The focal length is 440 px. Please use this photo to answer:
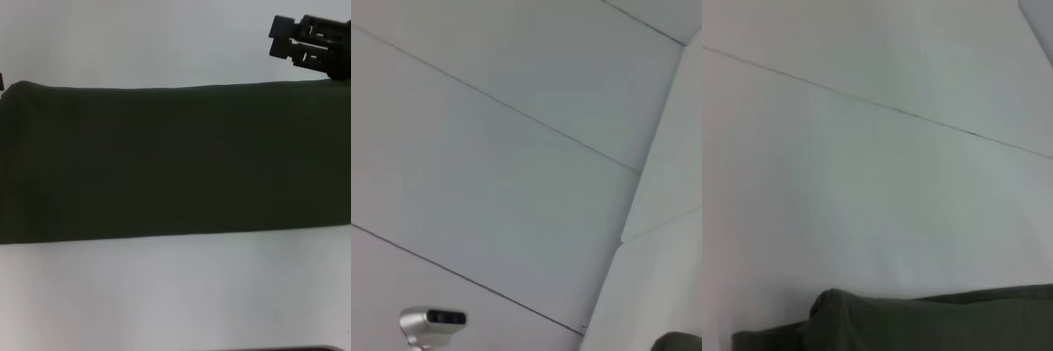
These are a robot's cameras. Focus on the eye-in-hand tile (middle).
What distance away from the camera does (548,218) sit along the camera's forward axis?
0.974 m

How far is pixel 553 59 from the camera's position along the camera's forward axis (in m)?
1.112

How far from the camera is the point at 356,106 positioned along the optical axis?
965mm

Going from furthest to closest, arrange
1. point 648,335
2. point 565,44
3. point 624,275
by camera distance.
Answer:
point 565,44 > point 624,275 > point 648,335

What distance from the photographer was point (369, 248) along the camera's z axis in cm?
87.5

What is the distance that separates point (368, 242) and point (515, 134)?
15.41 inches

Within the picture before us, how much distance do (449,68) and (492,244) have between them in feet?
1.387

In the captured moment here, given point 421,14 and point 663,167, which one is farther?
point 421,14

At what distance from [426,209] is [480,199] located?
113 millimetres

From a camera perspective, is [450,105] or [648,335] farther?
[450,105]

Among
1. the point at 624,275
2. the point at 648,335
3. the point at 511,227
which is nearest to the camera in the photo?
the point at 648,335

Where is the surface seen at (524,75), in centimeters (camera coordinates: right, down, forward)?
(-0.4, -24.5, 108.1)

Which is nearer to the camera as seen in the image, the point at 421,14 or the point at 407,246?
the point at 407,246

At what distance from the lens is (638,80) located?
1149 mm

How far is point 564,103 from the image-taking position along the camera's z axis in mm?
1080

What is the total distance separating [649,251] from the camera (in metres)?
0.769

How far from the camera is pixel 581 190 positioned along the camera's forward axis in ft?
3.325

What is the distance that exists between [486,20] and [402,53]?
22.4 cm

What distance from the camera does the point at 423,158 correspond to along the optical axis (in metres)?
0.957

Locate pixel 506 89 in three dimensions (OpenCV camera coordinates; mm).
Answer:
(-48, -206, 1058)

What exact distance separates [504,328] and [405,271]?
0.223 m

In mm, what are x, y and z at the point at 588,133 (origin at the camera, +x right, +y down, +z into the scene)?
(150, -102, 1067)

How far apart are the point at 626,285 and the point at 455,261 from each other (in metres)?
0.340
